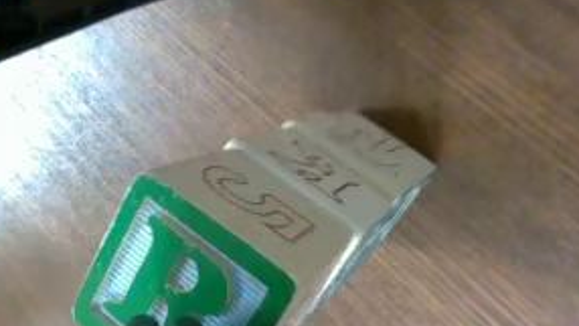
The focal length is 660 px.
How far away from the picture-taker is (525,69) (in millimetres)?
191

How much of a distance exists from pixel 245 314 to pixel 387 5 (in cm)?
12.7

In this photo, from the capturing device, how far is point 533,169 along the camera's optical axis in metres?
0.195

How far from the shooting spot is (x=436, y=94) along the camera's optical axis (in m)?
0.201

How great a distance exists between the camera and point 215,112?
22.9 centimetres

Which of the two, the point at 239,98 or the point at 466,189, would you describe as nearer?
the point at 466,189

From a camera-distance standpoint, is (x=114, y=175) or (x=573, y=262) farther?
(x=114, y=175)

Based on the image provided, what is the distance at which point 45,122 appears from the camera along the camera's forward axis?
26.0 centimetres

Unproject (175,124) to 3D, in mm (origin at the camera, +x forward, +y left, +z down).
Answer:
(236, 42, -14)

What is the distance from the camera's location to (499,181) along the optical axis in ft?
0.652

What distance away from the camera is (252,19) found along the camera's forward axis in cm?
21.9

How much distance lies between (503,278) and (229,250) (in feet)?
0.402

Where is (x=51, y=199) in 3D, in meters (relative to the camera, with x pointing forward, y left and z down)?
(0.264, 0.099, 0.016)

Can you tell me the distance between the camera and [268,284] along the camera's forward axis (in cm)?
10.1

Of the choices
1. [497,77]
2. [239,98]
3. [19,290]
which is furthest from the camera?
[19,290]

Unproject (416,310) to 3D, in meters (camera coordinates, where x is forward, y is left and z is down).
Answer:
(0.213, -0.036, 0.044)

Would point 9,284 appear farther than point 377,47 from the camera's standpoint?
Yes

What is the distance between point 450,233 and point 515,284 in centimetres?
2.1

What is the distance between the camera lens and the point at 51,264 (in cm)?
27.0

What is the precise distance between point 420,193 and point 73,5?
114 mm

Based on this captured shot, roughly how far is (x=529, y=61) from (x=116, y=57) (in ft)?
0.458

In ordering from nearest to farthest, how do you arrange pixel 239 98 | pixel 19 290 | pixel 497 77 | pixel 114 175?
1. pixel 497 77
2. pixel 239 98
3. pixel 114 175
4. pixel 19 290
